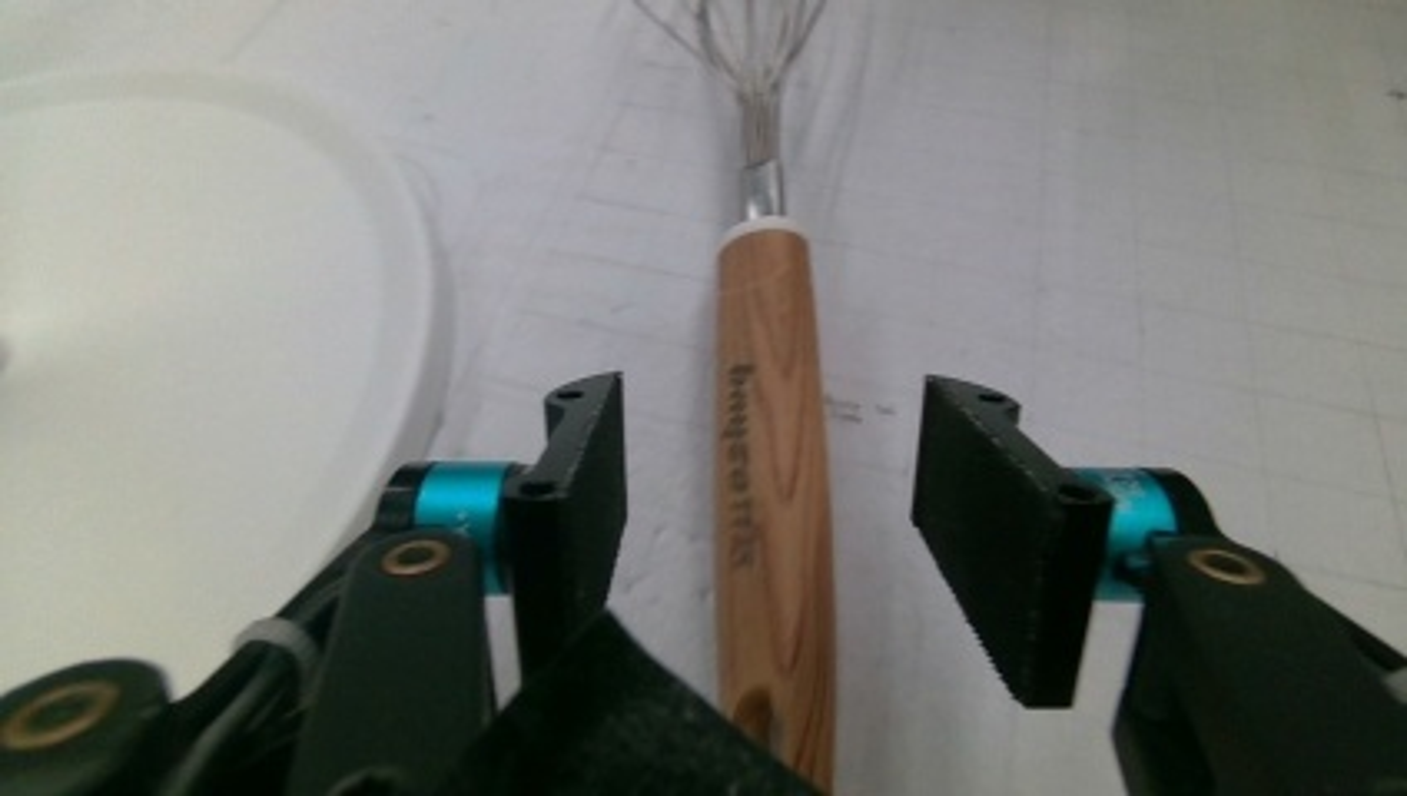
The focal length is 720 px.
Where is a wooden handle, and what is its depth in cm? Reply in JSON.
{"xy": [768, 465], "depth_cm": 13.1}
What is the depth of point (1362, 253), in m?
0.18
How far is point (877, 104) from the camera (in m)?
0.21
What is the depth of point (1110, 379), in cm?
16.2
